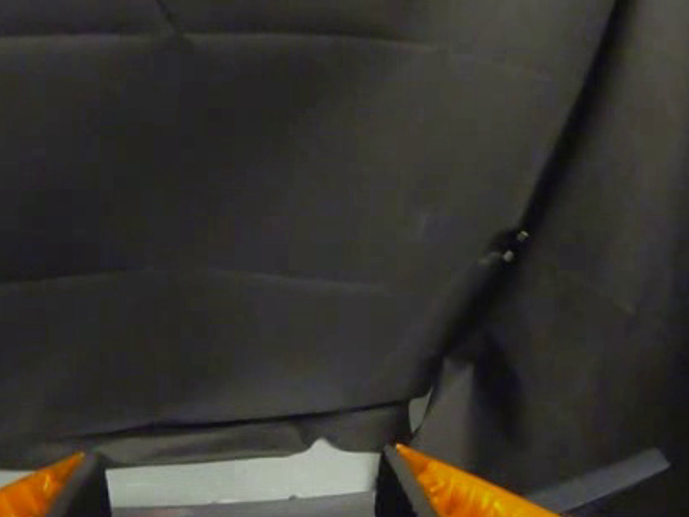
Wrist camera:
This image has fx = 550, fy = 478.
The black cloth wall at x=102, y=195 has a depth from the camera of 0.579 m.
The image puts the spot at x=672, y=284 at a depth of 0.646 m.
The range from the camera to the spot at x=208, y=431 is 1.094 m.
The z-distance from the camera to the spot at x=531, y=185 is 0.808 m.
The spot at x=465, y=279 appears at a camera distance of 0.913 m.
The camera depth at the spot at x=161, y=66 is 0.504 m.
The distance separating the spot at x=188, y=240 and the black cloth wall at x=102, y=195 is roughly 0.133 m.
